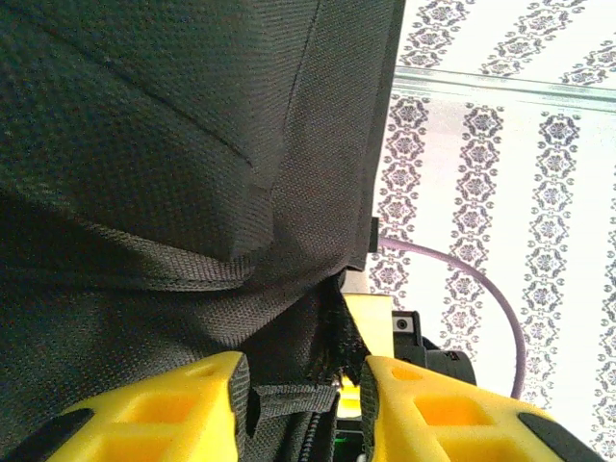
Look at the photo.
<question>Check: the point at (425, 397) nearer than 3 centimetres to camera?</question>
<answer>no</answer>
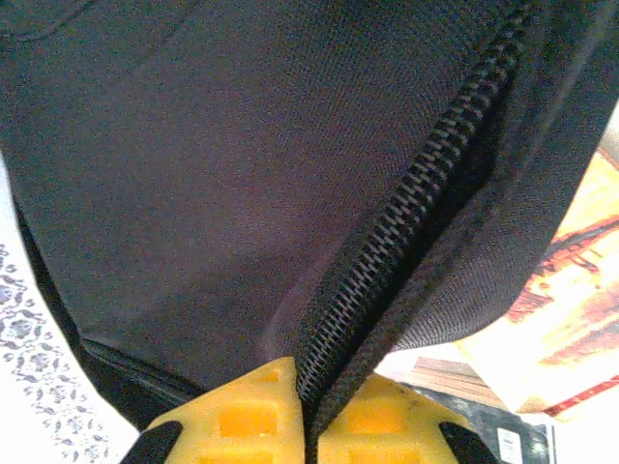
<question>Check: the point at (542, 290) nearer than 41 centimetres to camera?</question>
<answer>yes</answer>
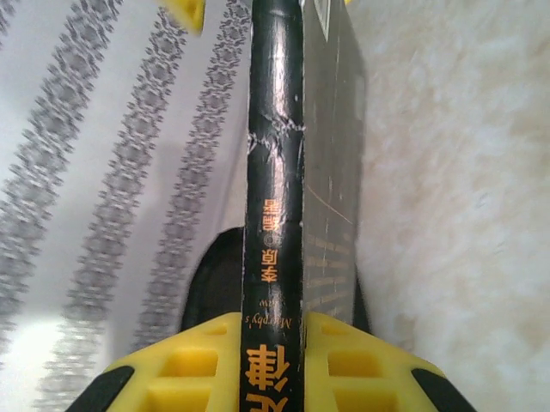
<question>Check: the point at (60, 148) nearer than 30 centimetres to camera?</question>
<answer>no</answer>
